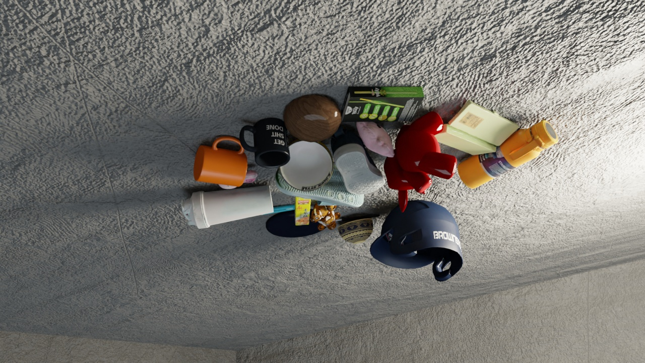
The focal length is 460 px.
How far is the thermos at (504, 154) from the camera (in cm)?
111.1
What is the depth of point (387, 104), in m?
0.91
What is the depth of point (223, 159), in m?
0.96
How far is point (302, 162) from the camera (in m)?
0.99
